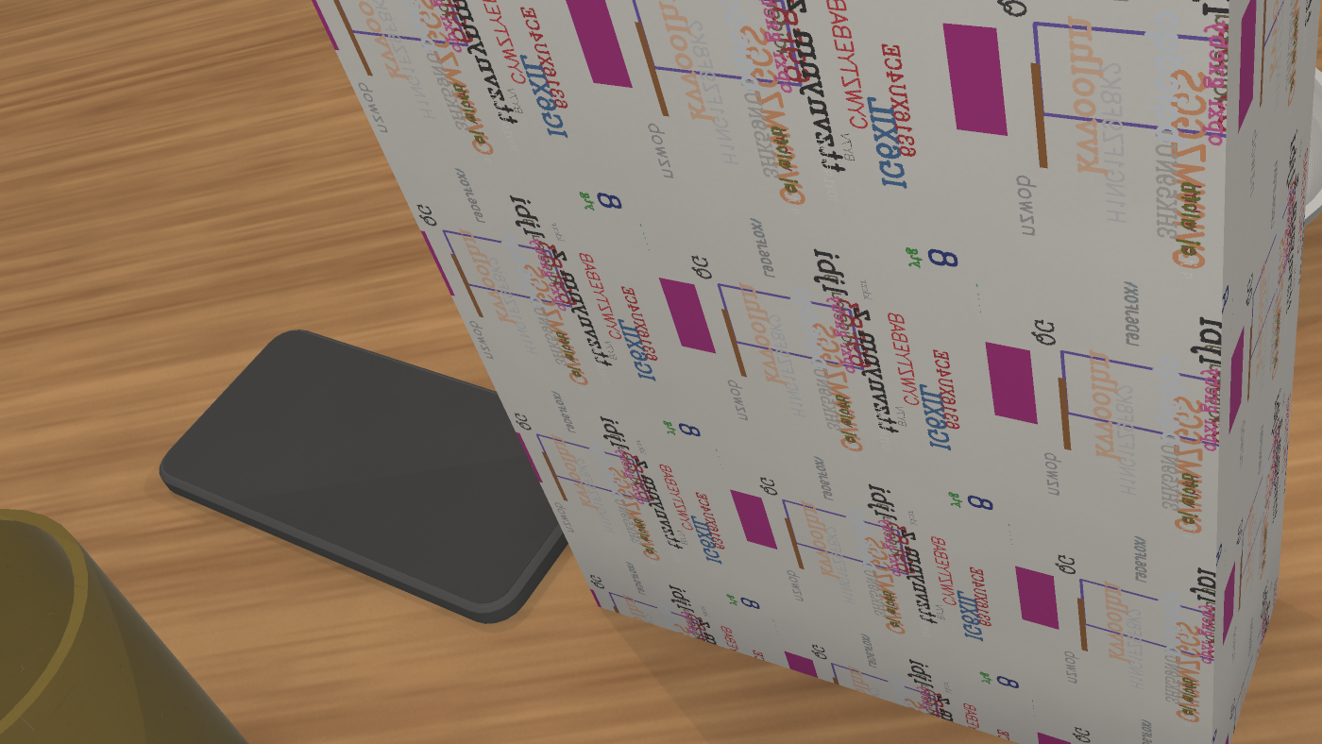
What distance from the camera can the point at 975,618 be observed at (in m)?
0.318

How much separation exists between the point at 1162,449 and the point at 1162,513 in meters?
0.017

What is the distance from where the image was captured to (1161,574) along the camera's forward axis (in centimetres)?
27.7

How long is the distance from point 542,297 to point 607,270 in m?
0.023

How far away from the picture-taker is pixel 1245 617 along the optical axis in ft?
1.040

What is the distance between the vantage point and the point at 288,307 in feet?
1.721

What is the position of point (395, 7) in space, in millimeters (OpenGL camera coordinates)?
(-45, 62, -262)

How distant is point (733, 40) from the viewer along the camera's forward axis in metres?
0.230

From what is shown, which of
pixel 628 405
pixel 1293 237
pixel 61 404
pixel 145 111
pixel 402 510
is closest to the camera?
pixel 1293 237

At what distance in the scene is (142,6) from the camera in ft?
2.305

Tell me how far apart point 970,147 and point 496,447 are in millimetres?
245

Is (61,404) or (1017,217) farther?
(61,404)

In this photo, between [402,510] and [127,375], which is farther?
[127,375]

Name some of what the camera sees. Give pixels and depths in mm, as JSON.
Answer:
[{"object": "phone", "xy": [376, 473], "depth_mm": 448}]

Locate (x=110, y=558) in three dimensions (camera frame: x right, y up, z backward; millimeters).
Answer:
(-166, -56, -462)

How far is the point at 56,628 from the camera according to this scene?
36.8 cm

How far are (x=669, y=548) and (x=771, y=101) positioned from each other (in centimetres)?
15.1

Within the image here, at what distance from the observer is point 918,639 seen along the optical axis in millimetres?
336
